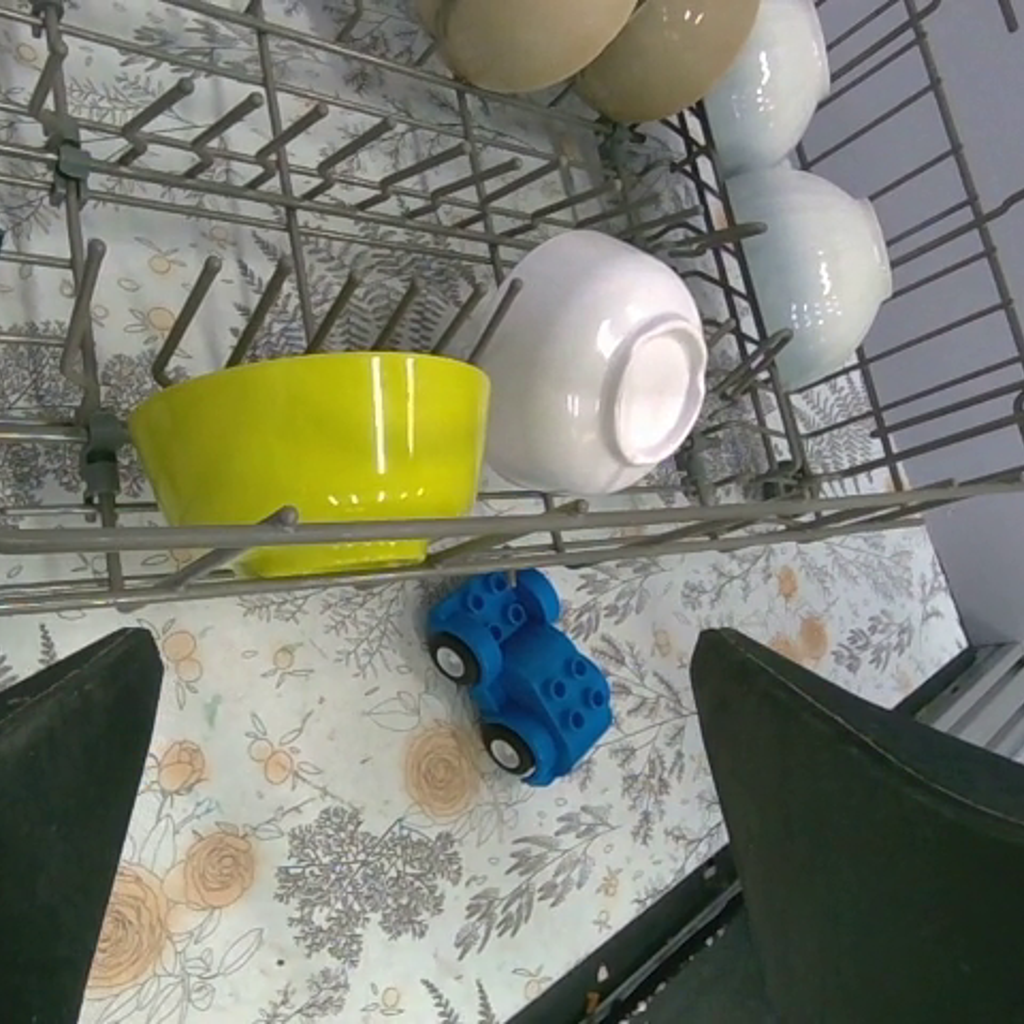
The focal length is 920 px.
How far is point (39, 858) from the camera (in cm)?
10.3
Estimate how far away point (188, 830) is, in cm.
33.0
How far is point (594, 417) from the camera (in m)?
0.343
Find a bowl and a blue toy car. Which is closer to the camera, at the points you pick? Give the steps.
Bowl: pixel (336, 436), depth ≈ 24.1 cm
Blue toy car: pixel (504, 651), depth ≈ 40.2 cm
Depths: 24.1 < 40.2
Closer to the camera: bowl
